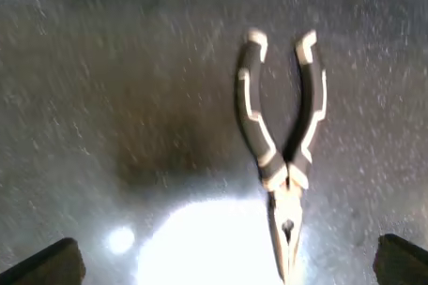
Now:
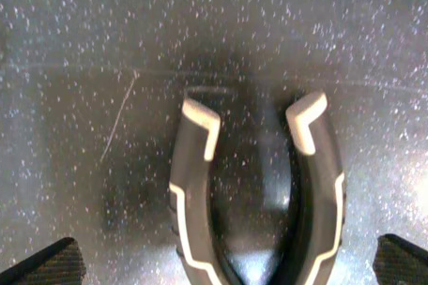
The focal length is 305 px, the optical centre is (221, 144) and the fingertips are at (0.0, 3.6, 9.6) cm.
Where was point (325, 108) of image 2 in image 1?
[316, 41]
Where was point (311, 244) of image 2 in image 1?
[311, 111]
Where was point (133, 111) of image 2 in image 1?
[218, 43]
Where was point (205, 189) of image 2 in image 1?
[258, 77]
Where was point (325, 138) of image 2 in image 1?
[316, 57]
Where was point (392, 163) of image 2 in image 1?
[350, 82]
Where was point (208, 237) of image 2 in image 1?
[259, 104]
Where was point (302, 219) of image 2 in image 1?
[305, 105]
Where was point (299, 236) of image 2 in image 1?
[304, 114]
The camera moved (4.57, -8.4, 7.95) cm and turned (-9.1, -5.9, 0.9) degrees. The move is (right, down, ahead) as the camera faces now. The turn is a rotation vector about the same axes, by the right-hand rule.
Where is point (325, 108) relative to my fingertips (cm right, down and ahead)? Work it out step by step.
In image 1: (316, 41)
Lens distortion: small
With the camera's turn undone = (316, 41) rotated by (9.1, 5.9, -0.9) degrees = (358, -24)
Parallax in y = -24 - 108 = -132 px
Pixels from centre = -24 - 144 = -168 px
Depth = (focal length * move down - pixels from centre * move ahead) / parallax = (305 * (-8.4) - (-168) * 7.95) / (-132) = (-2562 - (-1335.6)) / (-132) = -1226.4 / (-132) = 9.3 cm
Right of the camera = (x - centre x) * depth / focal length = (325 - 221) * 9.3 / 305 = 3.2 cm
Down from the camera = (y - centre y) * depth / focal length = (108 - 144) * 9.3 / 305 = -1.1 cm
Offset = (right, down, depth) - fingertips = (3.2, -1.1, 9.3) - (0.0, 3.6, 9.6) = (3.2, -4.7, -0.3) cm
Between the fingers? no
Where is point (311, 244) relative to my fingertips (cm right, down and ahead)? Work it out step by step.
In image 1: (311, 111)
Lens distortion: small
With the camera's turn undone = (311, 111) rotated by (9.1, 5.9, -0.9) degrees = (349, 57)
Parallax in y = 57 - 244 = -187 px
Pixels from centre = 57 - 144 = -87 px
Depth = (focal length * move down - pixels from centre * move ahead) / parallax = (305 * (-8.4) - (-87) * 7.95) / (-187) = (-2562 - (-691.65)) / (-187) = -1870.35 / (-187) = 10.0 cm
Right of the camera = (x - centre x) * depth / focal length = (311 - 221) * 10.0 / 305 = 3.0 cm
Down from the camera = (y - centre y) * depth / focal length = (244 - 144) * 10.0 / 305 = 3.3 cm
Offset = (right, down, depth) - fingertips = (3.0, 3.3, 10.0) - (0.0, 3.6, 9.6) = (3.0, -0.3, 0.4) cm
Between the fingers? maybe
